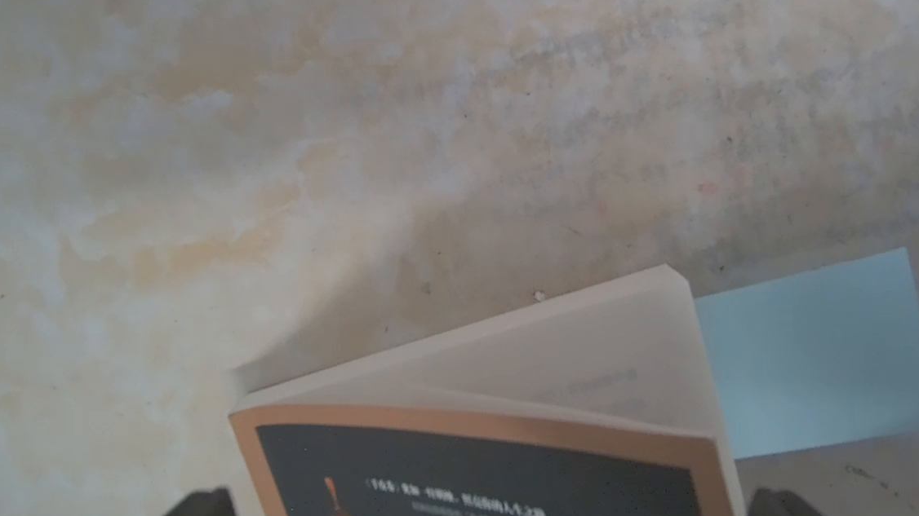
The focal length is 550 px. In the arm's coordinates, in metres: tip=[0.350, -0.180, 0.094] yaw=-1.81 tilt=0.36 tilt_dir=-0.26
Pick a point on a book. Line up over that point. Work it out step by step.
Book: at (495, 475)
Where the gripper would land: (465, 397)
Offset right in the picture ≈ 0.007 m
Offset up in the picture ≈ -0.017 m
Picture right, in the arm's axes = (cos(yaw), sin(yaw)) = (cos(-1.81), sin(-1.81)) = (-0.237, -0.972)
Picture up, in the arm's axes = (-sin(yaw), cos(yaw)) = (0.972, -0.237)
Move = offset right × picture right + offset up × picture up = 0.007 × (-0.237, -0.972) + (-0.017) × (0.972, -0.237) = (-0.018, -0.003) m
Goal = tip + move = (0.350, -0.180) + (-0.018, -0.003) = (0.332, -0.183) m
Distance to move = √((-0.018)² + (-0.003)²) = 0.018 m
Lined up already (within 0.02 m)? 0.018 < 0.02, so yes
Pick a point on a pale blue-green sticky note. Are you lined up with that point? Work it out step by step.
Pale blue-green sticky note: at (816, 342)
Where the gripper would land: (465, 397)
Offset right in the picture ≈ 0.111 m
Offset up in the picture ≈ -0.005 m (measured in the arm's xy plane; from this camera angle, the point appears above the landing spot)
Picture right, in the arm's axes = (cos(yaw), sin(yaw)) = (cos(-1.81), sin(-1.81)) = (-0.237, -0.972)
Picture up, in the arm's axes = (-sin(yaw), cos(yaw)) = (0.972, -0.237)
Move = offset right × picture right + offset up × picture up = 0.111 × (-0.237, -0.972) + (-0.005) × (0.972, -0.237) = (-0.031, -0.107) m
Goal = tip + move = (0.350, -0.180) + (-0.031, -0.107) = (0.319, -0.287) m
Distance to move = √((-0.031)² + (-0.107)²) = 0.111 m
Lined up (within 0.02 m)? 0.111 ≥ 0.02, so no
